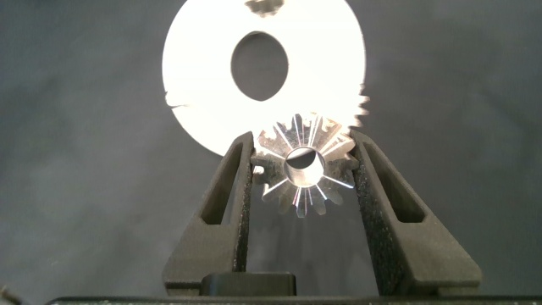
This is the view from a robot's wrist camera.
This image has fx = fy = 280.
- Now find how far the surface at (457, 201) is from the surface at (235, 49). Use a full sentence.
- Measured point to point, the surface at (235, 49) and the surface at (457, 201) are 19.9 centimeters apart.
- Let me know whether the surface at (121, 186) is farther from the camera than 51 centimeters. Answer yes or no.
- no
- Estimate the distance between the camera and the surface at (138, 80). Use a full sentence.
- The surface at (138, 80) appears at a camera distance of 21.5 centimeters.
